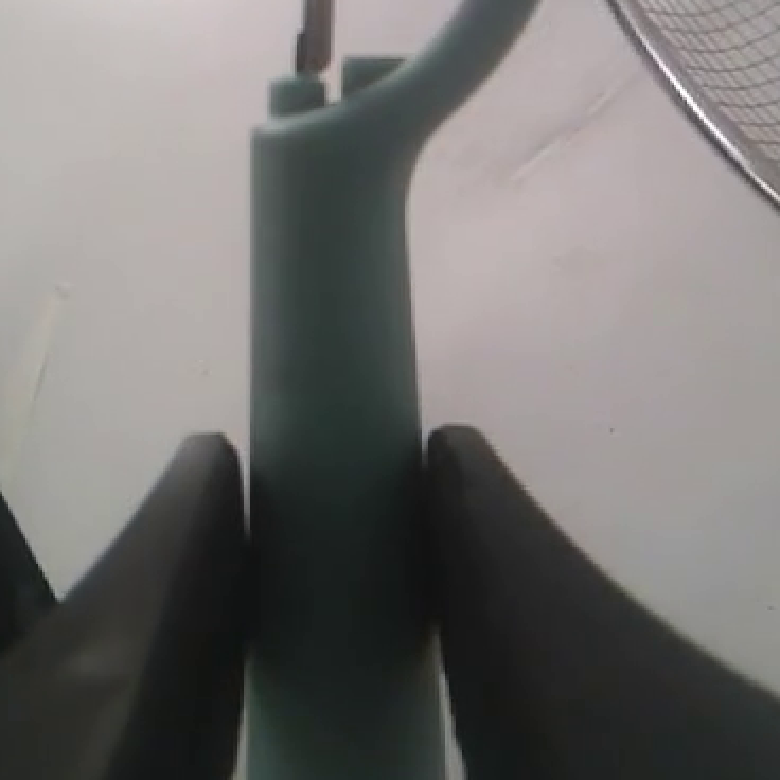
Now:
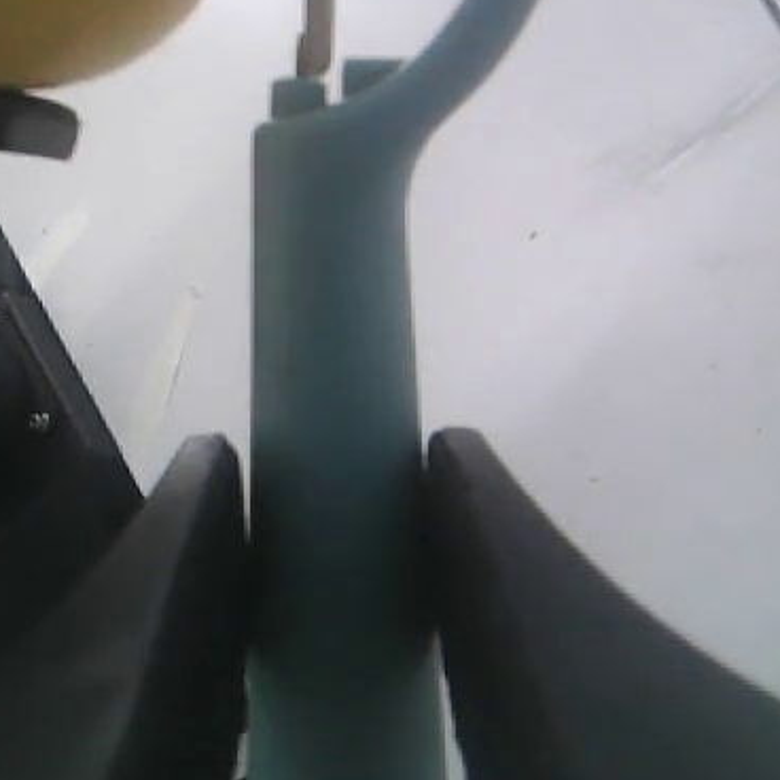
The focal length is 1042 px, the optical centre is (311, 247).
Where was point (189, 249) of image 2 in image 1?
[55, 246]
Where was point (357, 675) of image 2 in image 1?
moved
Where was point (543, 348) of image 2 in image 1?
hidden
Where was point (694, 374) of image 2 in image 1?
[547, 370]
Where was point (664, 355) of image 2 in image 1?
[520, 352]
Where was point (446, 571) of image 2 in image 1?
on the gripper
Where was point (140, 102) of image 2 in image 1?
[5, 93]
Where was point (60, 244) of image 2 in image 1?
out of view
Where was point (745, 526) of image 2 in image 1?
[593, 521]
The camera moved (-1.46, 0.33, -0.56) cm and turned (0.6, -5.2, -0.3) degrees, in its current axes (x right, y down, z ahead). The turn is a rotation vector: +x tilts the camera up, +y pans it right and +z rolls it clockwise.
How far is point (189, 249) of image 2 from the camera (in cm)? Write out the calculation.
Same point in image 1: (55, 246)
Lens distortion: small
Corrected for the turn = (55, 246) rotated by (-0.6, 5.2, 0.3) degrees = (153, 256)
Shift in x = 153 - 189 = -36 px
Pixels from centre = 153 - 311 = -158 px
Depth = (focal length * move right - pixels from centre * move ahead) / shift = (1042 * (-1.46) - (-158) * (-0.56)) / (-36) = (-1521.32 - 88.48) / (-36) = -1609.8 / (-36) = 44.7 cm
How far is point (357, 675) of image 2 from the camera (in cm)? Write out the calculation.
Same point in image 1: it moved, so can't triangulate
Depth by eye ~ 10.0 cm
